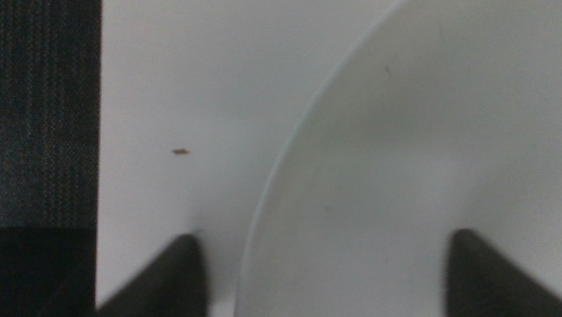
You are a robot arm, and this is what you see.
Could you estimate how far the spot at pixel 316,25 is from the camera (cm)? 13.2
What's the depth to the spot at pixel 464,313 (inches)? 4.2
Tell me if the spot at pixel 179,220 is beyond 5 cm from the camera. Yep.
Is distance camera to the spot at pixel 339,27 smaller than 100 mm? Nope.
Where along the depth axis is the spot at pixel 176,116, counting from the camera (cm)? 13.4
